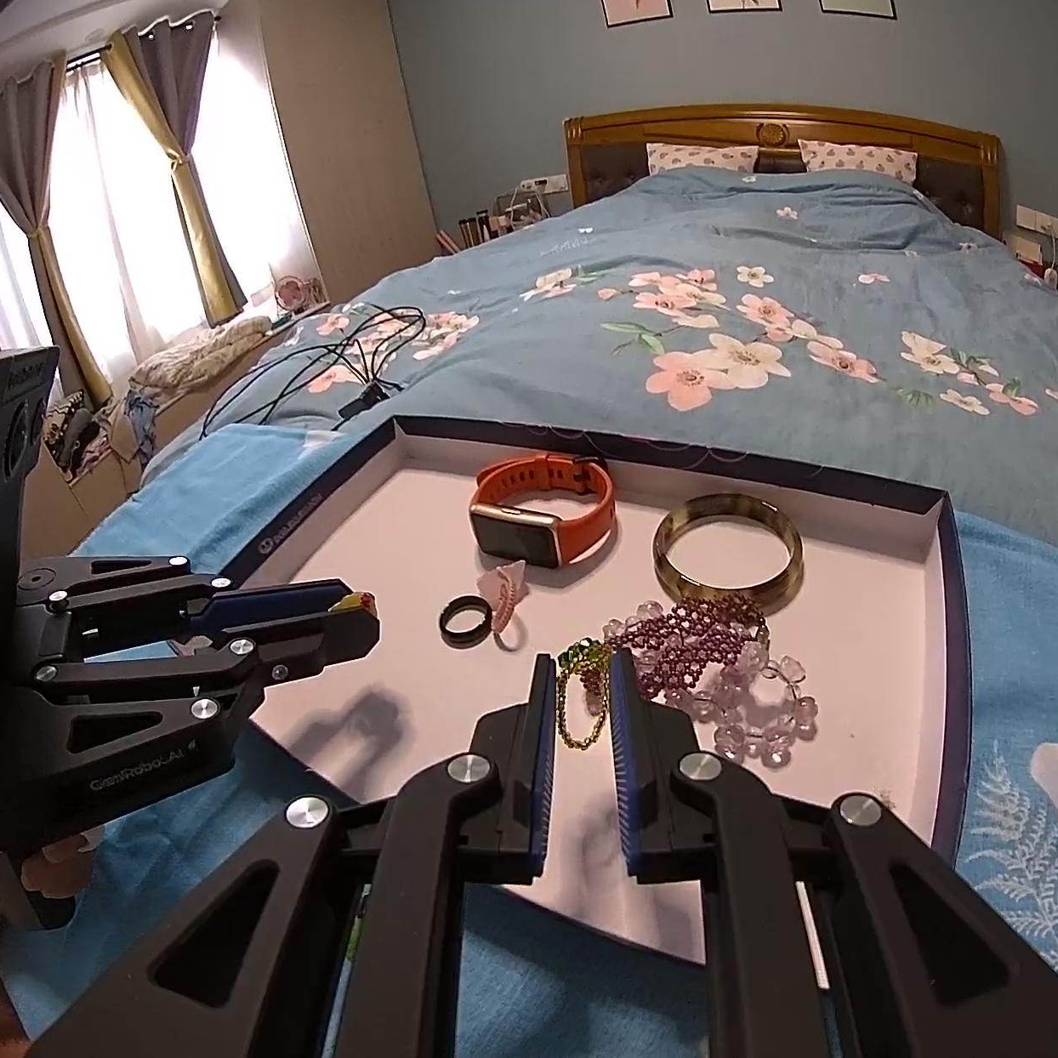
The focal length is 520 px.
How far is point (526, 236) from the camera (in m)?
1.272
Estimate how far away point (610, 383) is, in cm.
45.9
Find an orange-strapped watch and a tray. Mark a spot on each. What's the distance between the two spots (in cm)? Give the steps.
Orange-strapped watch: at (535, 537), depth ~ 21.3 cm
Tray: at (875, 626), depth ~ 17.4 cm
Difference across the image ~ 13.4 cm
Depth difference = 21.3 - 17.4 = 3.9 cm
Distance = sqrt(difference across the image**2 + depth difference**2) = sqrt(13.4**2 + 3.9**2) = 14.0 cm
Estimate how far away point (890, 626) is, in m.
0.173
